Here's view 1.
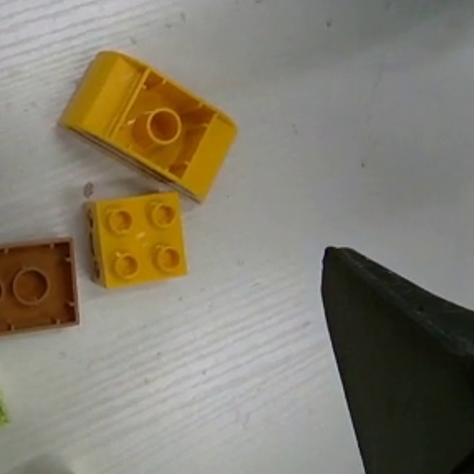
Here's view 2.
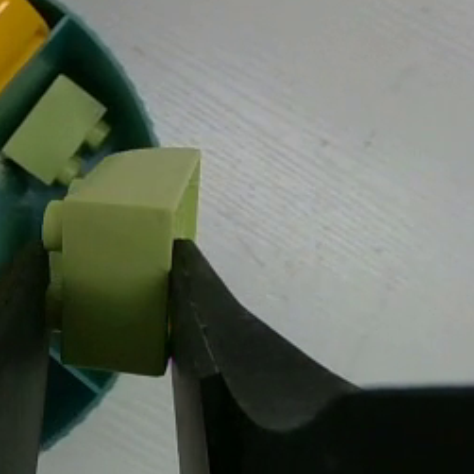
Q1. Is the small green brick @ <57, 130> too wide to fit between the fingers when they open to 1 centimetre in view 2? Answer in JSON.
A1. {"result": true}

